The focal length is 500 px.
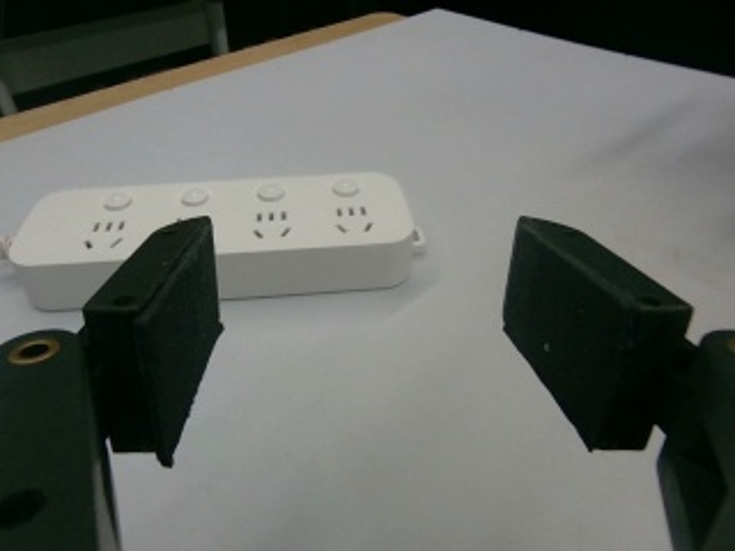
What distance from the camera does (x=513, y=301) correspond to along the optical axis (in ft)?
0.378

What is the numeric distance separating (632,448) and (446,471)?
119 millimetres

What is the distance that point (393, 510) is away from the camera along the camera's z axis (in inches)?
7.26

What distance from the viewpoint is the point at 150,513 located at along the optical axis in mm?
176

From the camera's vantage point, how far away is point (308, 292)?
26.5 cm

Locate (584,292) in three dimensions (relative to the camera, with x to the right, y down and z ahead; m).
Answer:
(0.037, 0.003, 0.089)

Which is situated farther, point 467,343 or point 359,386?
point 467,343

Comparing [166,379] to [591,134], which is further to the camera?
[591,134]

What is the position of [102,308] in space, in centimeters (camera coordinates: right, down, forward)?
(-3.9, 0.5, 7.0)

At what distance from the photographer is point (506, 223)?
0.325 metres

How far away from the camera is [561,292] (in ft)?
0.312

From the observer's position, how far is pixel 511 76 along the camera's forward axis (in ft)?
1.740

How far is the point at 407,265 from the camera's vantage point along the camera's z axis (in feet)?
0.888

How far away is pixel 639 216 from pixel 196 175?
0.992 ft

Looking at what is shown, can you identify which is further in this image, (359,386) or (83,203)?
(83,203)

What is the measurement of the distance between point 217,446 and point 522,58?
549 millimetres

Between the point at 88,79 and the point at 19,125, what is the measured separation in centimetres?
157.1
